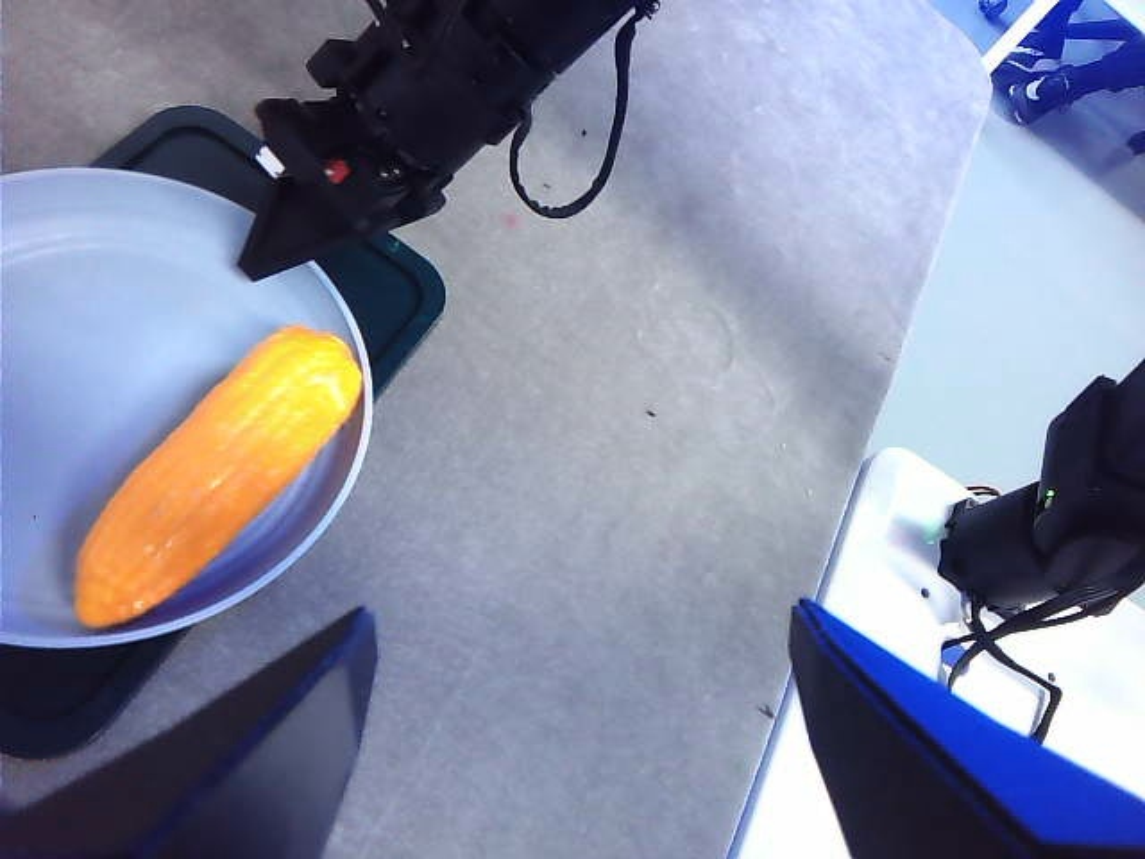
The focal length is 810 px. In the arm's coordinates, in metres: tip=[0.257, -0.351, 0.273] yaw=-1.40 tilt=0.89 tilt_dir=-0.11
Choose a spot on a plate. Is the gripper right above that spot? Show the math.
Plate: at (129, 308)
Going straight down, the gripper lands at: (397, 777)
Offset right in the picture ≈ -0.137 m
Offset up in the picture ≈ 0.184 m
Picture right, in the arm's axes = (cos(yaw), sin(yaw)) = (cos(-1.40), sin(-1.40)) = (0.170, -0.985)
Picture up, in the arm's axes = (-sin(yaw), cos(yaw)) = (0.985, 0.170)
Move = offset right × picture right + offset up × picture up = -0.137 × (0.170, -0.985) + 0.184 × (0.985, 0.170) = (0.158, 0.166) m
New position = tip + move = (0.257, -0.351) + (0.158, 0.166) = (0.415, -0.185) m
Distance to move = √(0.158² + 0.166²) = 0.229 m
Lined up (within 0.02 m)? 0.229 ≥ 0.02, so no
